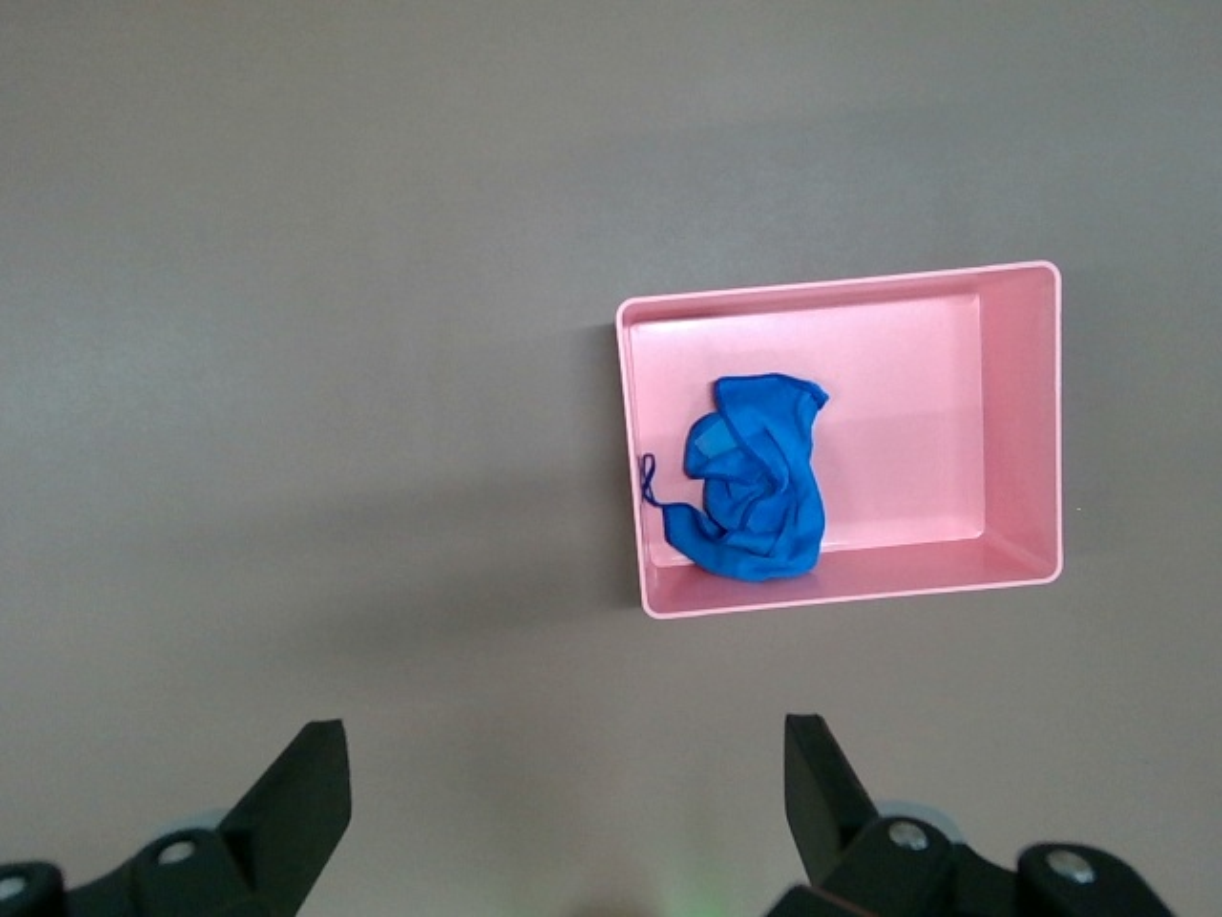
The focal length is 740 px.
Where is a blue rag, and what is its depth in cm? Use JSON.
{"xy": [757, 533], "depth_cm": 60.8}
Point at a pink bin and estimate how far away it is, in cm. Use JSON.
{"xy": [936, 363], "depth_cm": 63.6}
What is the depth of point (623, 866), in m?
0.71
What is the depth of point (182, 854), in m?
0.10
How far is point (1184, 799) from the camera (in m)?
0.70
